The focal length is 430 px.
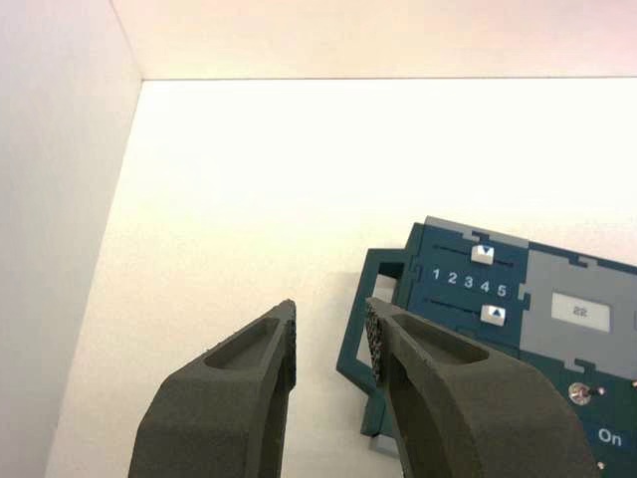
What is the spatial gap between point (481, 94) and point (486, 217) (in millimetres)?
201

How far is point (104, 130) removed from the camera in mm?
530

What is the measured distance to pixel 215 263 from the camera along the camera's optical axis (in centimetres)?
50.3

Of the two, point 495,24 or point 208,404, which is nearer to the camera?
point 208,404

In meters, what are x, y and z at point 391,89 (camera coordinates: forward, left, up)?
(0.622, -0.104, 0.215)

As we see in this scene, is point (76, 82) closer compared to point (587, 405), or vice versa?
point (587, 405)

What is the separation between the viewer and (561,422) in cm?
7.1

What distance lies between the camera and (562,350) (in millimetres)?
374

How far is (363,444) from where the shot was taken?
416mm

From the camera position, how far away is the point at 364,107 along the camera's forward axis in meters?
0.61

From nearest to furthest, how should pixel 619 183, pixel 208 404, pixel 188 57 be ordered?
1. pixel 208 404
2. pixel 619 183
3. pixel 188 57

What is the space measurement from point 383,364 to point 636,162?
1.936 ft

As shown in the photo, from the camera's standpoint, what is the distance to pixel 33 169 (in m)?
0.41

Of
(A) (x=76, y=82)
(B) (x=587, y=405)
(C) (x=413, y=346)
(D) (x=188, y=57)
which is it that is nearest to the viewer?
(C) (x=413, y=346)

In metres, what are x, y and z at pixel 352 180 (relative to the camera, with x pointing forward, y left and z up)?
(0.552, -0.043, 0.074)

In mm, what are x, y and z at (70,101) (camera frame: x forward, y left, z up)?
(461, 272, 151)

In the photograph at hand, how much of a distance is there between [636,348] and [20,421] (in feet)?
1.81

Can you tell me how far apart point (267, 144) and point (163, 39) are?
20.6cm

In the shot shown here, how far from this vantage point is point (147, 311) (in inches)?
18.84

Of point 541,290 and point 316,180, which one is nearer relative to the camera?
point 541,290

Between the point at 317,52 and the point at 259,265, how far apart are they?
12.25 inches

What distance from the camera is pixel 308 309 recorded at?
47.7 cm

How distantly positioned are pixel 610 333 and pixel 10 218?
1.771ft
